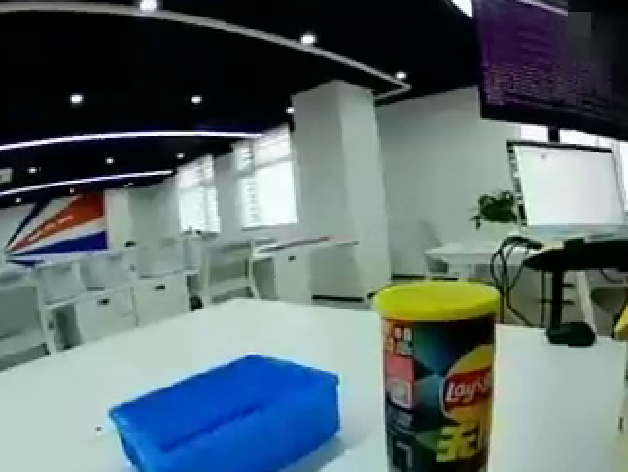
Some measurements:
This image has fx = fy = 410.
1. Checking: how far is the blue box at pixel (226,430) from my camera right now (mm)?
about 335 mm
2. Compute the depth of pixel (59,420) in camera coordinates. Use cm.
about 52.9 cm
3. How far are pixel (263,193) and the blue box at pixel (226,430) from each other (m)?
about 5.989 m
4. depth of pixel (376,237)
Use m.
about 4.827 m
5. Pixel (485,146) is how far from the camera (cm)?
about 474.0 cm
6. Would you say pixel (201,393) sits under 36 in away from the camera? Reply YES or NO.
YES
